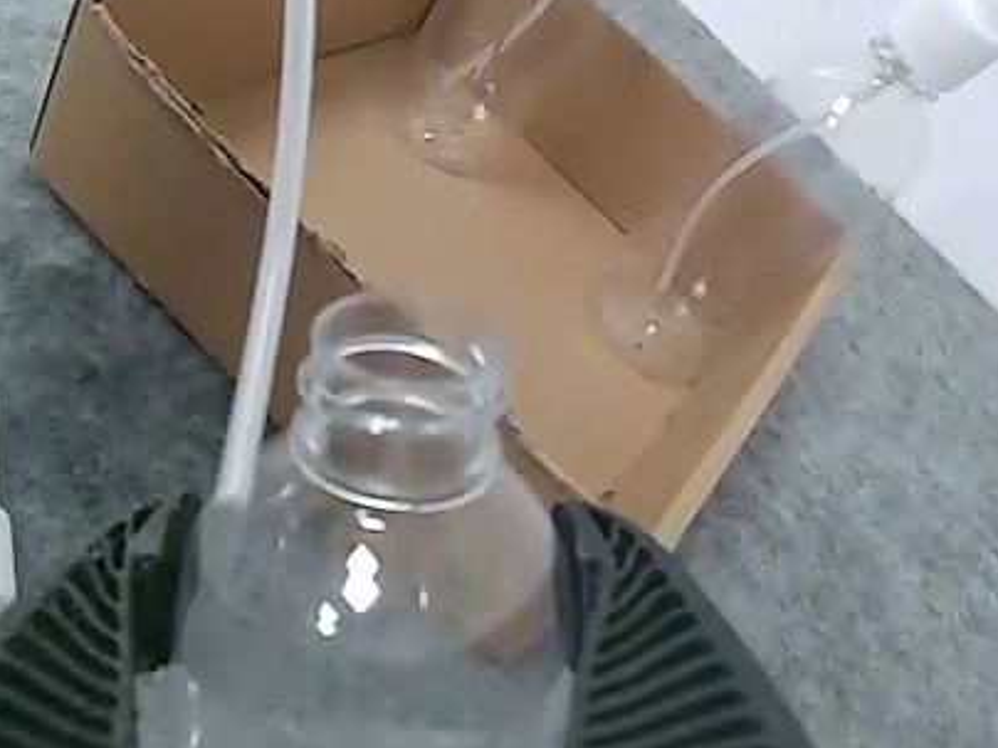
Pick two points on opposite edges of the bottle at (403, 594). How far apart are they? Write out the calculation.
Actual size ≈ 3.8 cm
Edges: (183, 587), (551, 599)
Size in pixels = √((551 - 183)² + (599 - 587)²) = 368 px
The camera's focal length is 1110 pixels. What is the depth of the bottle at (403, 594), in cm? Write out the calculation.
Distance = focal length · actual size / size in pixels = 1110 · 3.8 / 368 = 11.5 cm
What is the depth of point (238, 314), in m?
0.28
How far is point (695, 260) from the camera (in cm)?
37.9
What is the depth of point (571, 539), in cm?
12.0
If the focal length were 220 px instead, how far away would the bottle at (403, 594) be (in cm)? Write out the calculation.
Distance = focal length · actual size / size in pixels = 220 · 3.8 / 368 = 2.3 cm
